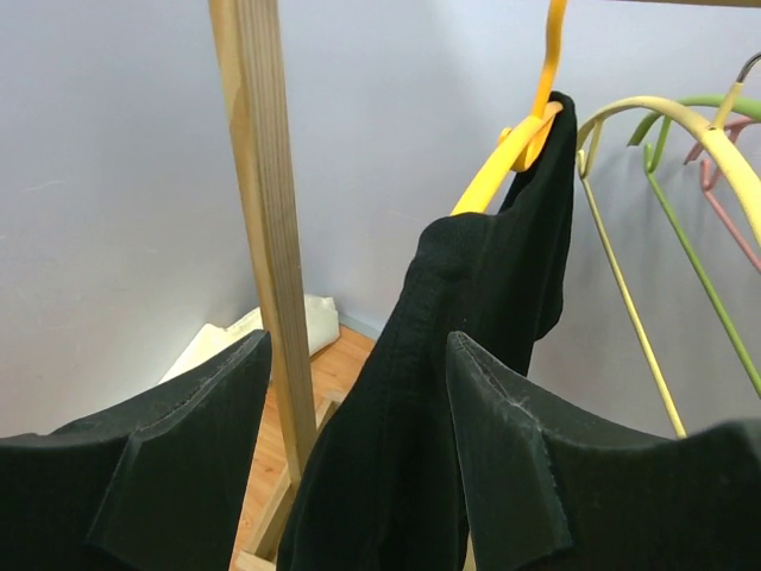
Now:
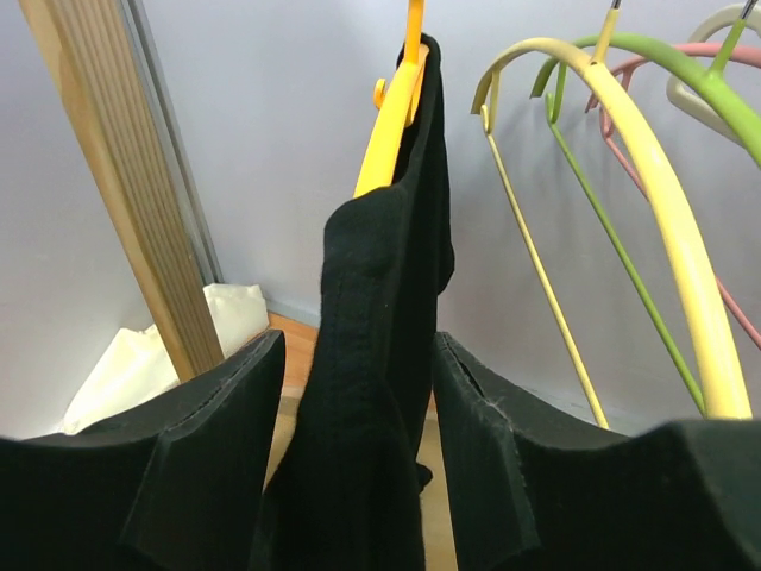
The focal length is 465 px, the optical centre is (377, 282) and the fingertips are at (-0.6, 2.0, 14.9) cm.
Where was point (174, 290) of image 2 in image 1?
[283, 295]
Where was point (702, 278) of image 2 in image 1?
out of view
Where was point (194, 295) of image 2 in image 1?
[297, 301]
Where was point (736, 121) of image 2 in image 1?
out of view
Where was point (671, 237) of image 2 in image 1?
out of view
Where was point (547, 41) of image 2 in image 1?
[656, 99]
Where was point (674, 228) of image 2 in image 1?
out of view
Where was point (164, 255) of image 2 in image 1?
[281, 261]
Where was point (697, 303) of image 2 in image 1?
out of view
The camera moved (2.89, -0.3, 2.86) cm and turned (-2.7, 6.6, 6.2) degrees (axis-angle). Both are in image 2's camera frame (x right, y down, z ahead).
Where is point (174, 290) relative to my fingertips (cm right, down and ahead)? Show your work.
Match in image 1: (283, 295)
Lens distortion: small
Without the rotation = (283, 295) rotated by (2.7, -6.6, -6.2) degrees = (227, 286)
Disparity in x = 227 - 174 = 53 px
Pixels from centre = 227 - 377 = -150 px
Depth = (focal length * move right - pixels from centre * move ahead) / disparity = (465 * 2.89 - (-150) * 2.86) / 53 = (1343.85 - (-429)) / 53 = 1772.85 / 53 = 33.4 cm
Right of the camera = (x - centre x) * depth / focal length = (174 - 377) * 33.4 / 465 = -14.6 cm
Down from the camera = (y - centre y) * depth / focal length = (290 - 282) * 33.4 / 465 = 0.6 cm
From the fingertips = (right, down, depth) - fingertips = (-14.6, 0.6, 33.4) - (-0.6, 2.0, 14.9) = (-14.0, -1.4, 18.5) cm
Between the fingers? no
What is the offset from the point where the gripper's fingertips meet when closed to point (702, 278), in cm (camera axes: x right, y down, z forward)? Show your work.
Match in image 1: out of view, so can't triangulate
Depth ~ 14.0 cm
Right of the camera = (x - centre x) * depth / focal length = (702 - 377) * 14.0 / 465 = 9.8 cm
Down from the camera = (y - centre y) * depth / focal length = (278 - 282) * 14.0 / 465 = -0.1 cm
From the fingertips = (right, down, depth) - fingertips = (9.8, -0.1, 14.0) - (-0.6, 2.0, 14.9) = (10.4, -2.1, -0.9) cm
Between the fingers? no
